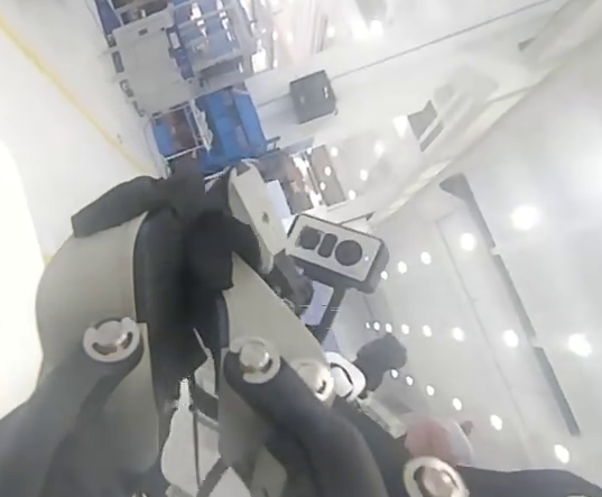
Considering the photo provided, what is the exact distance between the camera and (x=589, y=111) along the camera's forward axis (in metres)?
8.12

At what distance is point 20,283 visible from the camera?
621 millimetres

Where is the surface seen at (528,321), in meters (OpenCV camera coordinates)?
(3.708, 1.225, 9.728)

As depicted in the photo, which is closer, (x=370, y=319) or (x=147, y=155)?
(x=147, y=155)

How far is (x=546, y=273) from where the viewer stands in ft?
30.63

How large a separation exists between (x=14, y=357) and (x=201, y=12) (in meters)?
6.61

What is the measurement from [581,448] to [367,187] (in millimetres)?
5244

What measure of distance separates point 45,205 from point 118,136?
2.45 m

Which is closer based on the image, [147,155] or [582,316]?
[147,155]

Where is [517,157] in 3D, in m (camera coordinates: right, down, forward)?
(3.403, -1.540, 9.230)

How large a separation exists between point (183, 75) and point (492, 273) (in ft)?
20.59

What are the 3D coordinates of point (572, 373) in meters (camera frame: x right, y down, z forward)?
(4.183, 1.989, 9.353)

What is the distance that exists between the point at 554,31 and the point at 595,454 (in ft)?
21.06

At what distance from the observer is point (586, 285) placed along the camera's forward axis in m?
8.91

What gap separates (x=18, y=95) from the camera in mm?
2465

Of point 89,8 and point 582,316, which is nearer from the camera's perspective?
point 89,8

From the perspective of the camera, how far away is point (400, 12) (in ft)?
28.56

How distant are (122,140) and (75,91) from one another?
1.17m

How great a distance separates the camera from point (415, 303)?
9.16 m

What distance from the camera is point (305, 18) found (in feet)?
26.75

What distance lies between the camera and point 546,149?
8837mm
